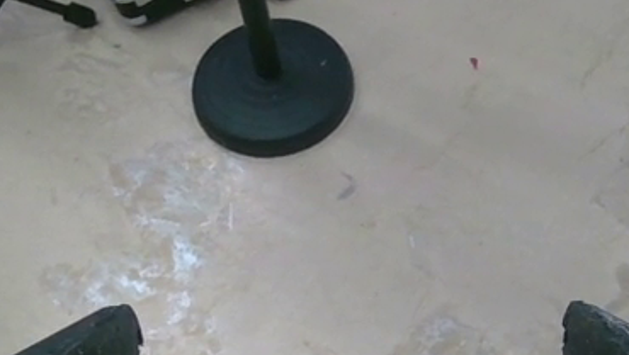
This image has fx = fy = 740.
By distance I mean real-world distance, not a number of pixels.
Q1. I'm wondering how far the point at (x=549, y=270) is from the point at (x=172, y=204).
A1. about 9.3 inches

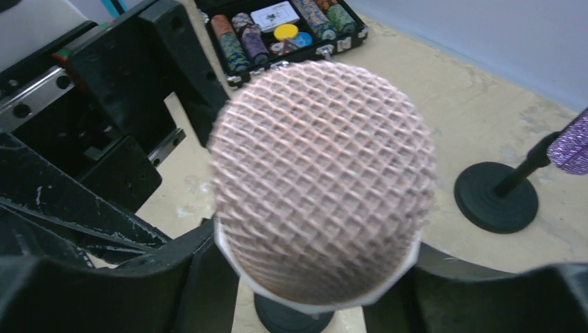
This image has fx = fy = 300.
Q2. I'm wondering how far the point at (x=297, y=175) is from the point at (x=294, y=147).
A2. about 0.3 inches

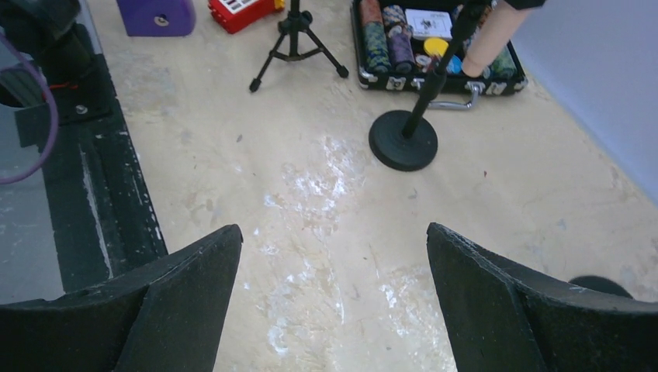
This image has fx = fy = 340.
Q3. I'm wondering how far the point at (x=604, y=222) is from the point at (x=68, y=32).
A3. about 32.5 inches

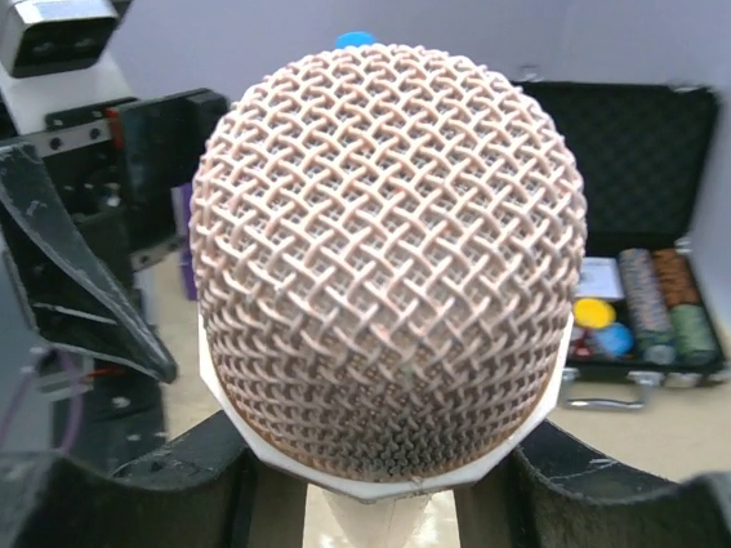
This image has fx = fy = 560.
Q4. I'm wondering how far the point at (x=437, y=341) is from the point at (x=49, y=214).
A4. about 9.4 inches

